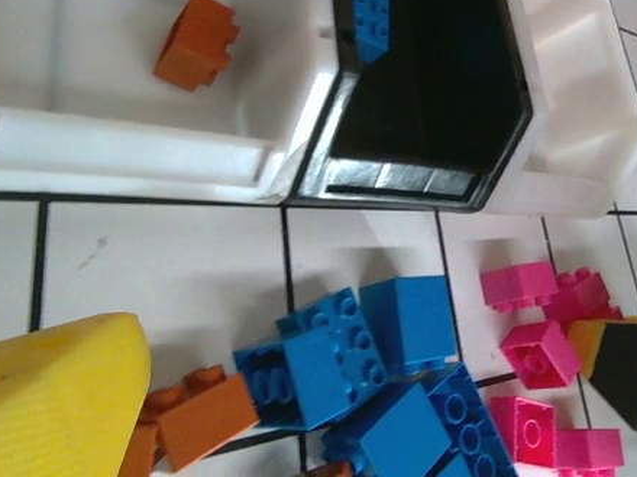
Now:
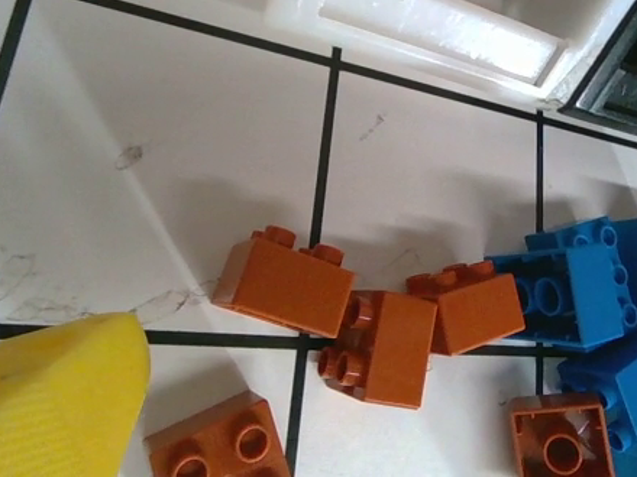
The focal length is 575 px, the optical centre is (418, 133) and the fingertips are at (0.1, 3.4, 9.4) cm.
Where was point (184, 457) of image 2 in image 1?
out of view
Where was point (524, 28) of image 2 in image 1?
[228, 138]
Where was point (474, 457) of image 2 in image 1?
out of view
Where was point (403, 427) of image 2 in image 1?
out of view
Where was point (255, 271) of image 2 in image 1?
out of view
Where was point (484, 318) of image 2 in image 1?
[212, 425]
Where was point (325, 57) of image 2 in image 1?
[30, 192]
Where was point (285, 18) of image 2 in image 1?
out of view
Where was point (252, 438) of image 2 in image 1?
out of view
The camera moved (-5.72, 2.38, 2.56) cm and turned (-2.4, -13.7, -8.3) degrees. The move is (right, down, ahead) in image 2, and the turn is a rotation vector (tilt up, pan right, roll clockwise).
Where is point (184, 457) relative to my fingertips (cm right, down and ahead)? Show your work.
Match in image 1: out of view, so can't triangulate
Depth ≈ 14.4 cm
Right of the camera = (x − centre x) × depth ÷ focal length = (184 − 418) × 14.4 ÷ 575 = -5.9 cm
Down from the camera = (y − centre y) × depth ÷ focal length = (457 − 133) × 14.4 ÷ 575 = 8.1 cm
Offset = (right, down, depth) − fingertips = (-5.9, 8.1, 14.4) − (0.1, 3.4, 9.4) = (-6.0, 4.7, 5.0) cm
Would the fingertips close on that exact spot? no
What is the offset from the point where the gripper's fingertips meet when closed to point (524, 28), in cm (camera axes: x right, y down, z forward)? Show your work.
Match in image 1: (228, 138)
Lens distortion: small
With the camera's turn undone = (228, 138) rotated by (2.4, 13.7, 8.3) degrees = (374, 98)
Parallax in x = 374 − 524 = -150 px
Pixels from centre = 374 − 418 = -44 px
Depth = (focal length × move right − pixels from centre × move ahead) ÷ parallax = (575 × (-5.72) − (-44) × 2.56) ÷ (-150) = (-3289 − (-112.64)) ÷ (-150) = -3176.36 ÷ (-150) = 21.2 cm
Right of the camera = (x − centre x) × depth ÷ focal length = (524 − 418) × 21.2 ÷ 575 = 3.9 cm
Down from the camera = (y − centre y) × depth ÷ focal length = (28 − 133) × 21.2 ÷ 575 = -3.9 cm
Offset = (right, down, depth) − fingertips = (3.9, -3.9, 21.2) − (0.1, 3.4, 9.4) = (3.8, -7.3, 11.8) cm
Would the fingertips close on that exact spot? no
